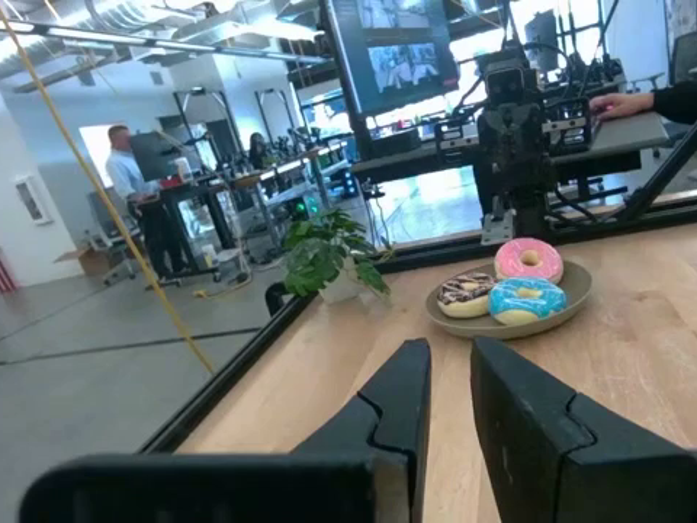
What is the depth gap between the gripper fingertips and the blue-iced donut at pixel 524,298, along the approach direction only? 366mm.
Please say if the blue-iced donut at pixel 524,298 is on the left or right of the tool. Right.
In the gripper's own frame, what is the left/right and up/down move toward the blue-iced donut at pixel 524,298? 121mm right, 149mm down.
